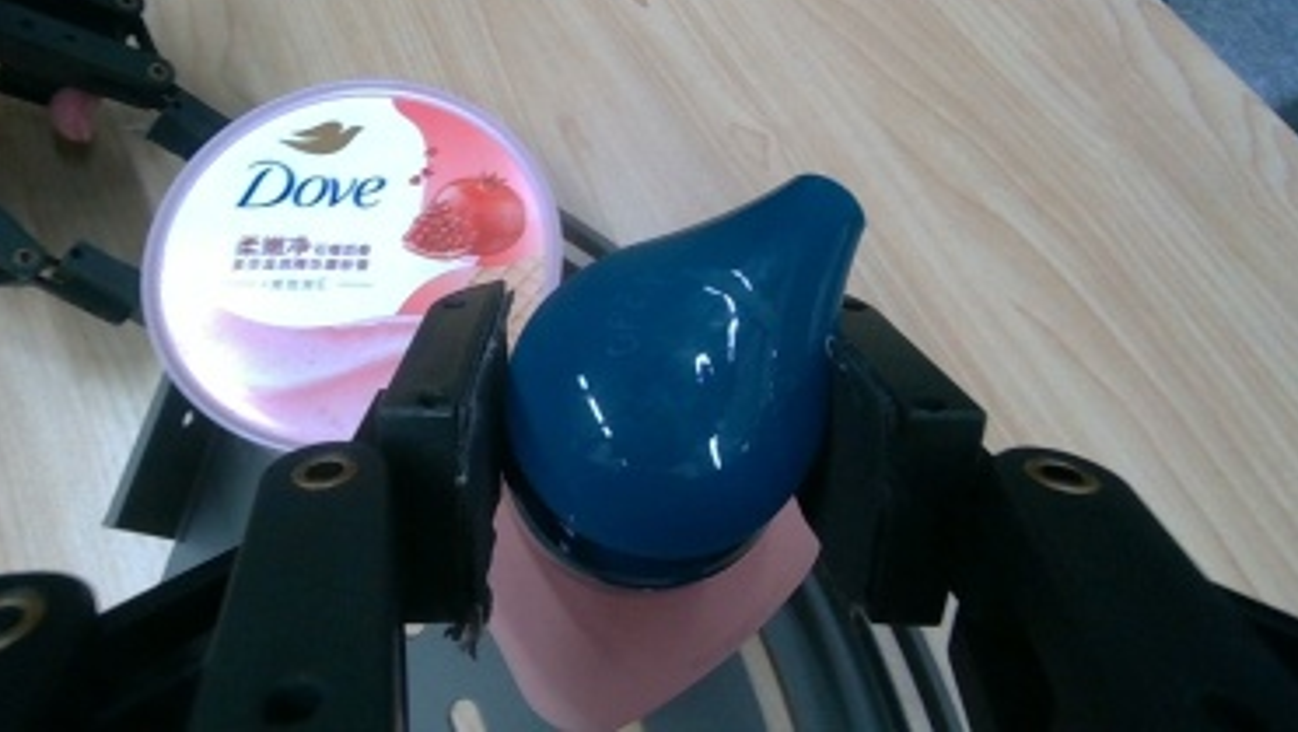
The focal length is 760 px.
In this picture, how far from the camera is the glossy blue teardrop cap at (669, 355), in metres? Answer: 0.087 metres.
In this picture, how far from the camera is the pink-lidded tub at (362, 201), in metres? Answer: 0.181 metres.
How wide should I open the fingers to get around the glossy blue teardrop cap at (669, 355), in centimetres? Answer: 3.7 centimetres.
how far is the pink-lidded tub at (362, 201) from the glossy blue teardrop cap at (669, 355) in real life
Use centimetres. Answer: 11.6 centimetres.
